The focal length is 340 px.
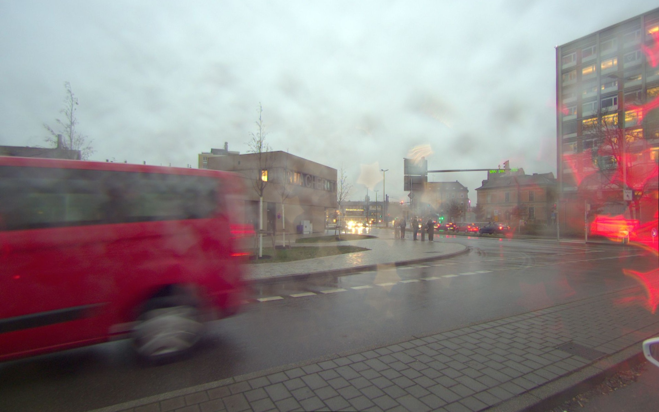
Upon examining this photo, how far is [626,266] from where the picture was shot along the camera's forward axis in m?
23.9

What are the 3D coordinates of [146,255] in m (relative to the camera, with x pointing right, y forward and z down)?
(-1.82, 3.31, 0.44)

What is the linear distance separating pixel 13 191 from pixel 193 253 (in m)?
1.55

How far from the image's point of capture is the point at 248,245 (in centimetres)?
396

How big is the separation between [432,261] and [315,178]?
27.7 metres

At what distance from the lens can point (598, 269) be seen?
81.1ft

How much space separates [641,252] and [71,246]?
1237 inches

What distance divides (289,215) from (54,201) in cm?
3005

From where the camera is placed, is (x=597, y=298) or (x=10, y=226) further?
(x=597, y=298)

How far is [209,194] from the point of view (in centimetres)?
369

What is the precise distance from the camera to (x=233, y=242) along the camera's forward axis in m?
3.83

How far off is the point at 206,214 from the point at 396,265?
7.68 m

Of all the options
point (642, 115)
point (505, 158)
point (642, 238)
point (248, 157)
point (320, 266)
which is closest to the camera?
point (320, 266)

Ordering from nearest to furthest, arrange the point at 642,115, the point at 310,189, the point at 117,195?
1. the point at 117,195
2. the point at 642,115
3. the point at 310,189

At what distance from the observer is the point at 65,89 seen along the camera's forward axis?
296cm

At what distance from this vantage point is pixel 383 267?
10.1 m

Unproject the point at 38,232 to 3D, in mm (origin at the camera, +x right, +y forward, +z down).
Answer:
(-2503, 2886, 194)

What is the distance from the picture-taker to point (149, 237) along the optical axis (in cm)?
335

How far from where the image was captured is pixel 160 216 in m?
3.39

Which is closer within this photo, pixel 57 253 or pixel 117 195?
pixel 57 253

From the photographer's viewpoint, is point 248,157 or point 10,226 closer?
point 10,226

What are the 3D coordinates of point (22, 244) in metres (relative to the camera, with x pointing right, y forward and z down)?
(-2.58, 2.82, 0.29)

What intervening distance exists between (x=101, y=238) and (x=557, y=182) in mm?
86366
